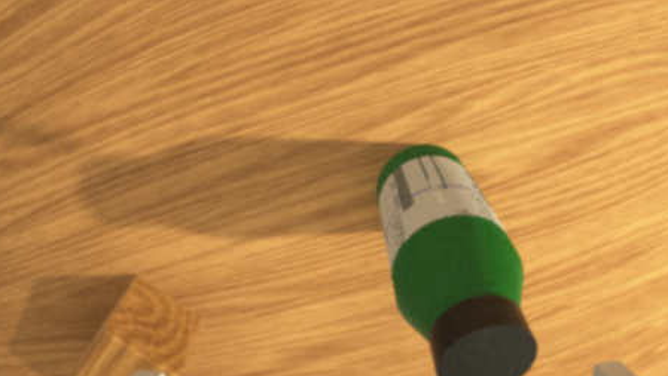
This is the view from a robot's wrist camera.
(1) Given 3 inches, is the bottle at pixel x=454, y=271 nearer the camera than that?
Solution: no
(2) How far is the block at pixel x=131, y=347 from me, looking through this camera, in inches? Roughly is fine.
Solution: It's 8 inches away.
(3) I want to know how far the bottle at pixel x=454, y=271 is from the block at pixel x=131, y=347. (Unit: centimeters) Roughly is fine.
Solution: About 17 centimeters, straight-line.
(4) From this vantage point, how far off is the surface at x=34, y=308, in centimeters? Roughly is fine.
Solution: 26 centimeters or so.
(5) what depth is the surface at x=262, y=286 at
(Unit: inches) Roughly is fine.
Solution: The depth is 10 inches.
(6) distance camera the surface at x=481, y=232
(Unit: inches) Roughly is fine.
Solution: 5 inches from the camera.
